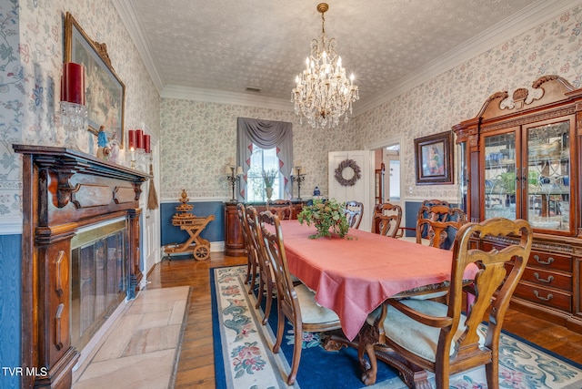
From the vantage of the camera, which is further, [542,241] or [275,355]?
[542,241]

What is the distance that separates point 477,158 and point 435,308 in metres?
2.07

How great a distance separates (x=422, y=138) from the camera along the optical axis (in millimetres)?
4016

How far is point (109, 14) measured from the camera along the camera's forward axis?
2246 millimetres

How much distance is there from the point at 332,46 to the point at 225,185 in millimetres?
3021

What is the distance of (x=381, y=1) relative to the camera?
2.55 meters

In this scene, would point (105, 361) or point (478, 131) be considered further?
point (478, 131)

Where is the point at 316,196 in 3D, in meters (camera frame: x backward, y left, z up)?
(-5.34, -0.52, -0.04)

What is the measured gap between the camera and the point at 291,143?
5344 mm

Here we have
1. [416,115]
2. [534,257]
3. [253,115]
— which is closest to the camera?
[534,257]

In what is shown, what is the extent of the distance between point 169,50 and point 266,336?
3.65m

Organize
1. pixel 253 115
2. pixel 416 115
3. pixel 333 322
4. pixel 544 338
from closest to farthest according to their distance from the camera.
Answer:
pixel 333 322, pixel 544 338, pixel 416 115, pixel 253 115

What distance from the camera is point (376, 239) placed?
2277 millimetres

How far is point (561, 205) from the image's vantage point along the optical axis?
225cm

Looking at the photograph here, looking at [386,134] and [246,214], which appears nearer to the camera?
[246,214]

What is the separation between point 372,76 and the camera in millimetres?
4242

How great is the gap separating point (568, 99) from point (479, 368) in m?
2.23

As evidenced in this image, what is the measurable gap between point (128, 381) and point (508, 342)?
2.66 meters

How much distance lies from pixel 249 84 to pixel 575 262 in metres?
4.64

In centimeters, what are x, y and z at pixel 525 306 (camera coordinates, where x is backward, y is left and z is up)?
(-243, -222, -106)

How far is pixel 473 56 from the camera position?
10.8ft

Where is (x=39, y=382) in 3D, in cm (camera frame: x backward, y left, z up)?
(-120, 118, -88)

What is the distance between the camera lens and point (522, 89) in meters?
2.43
